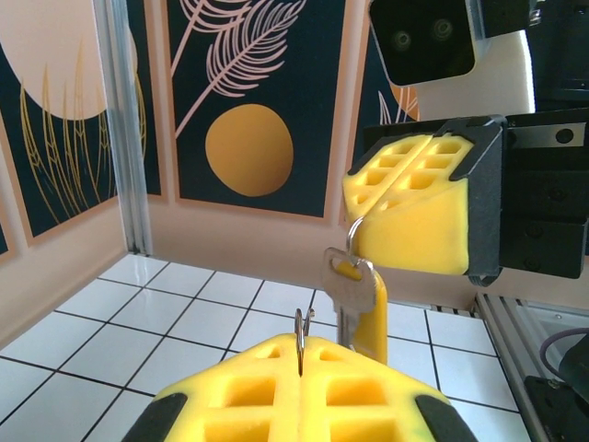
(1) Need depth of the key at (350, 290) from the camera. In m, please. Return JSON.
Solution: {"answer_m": 0.125}
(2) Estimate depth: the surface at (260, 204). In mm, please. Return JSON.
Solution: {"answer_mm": 744}
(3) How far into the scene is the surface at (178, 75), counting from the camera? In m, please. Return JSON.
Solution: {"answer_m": 0.671}
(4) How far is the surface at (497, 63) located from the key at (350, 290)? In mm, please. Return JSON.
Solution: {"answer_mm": 119}
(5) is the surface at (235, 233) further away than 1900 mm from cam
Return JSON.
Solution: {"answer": false}
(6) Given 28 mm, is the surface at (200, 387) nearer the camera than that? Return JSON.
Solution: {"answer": false}
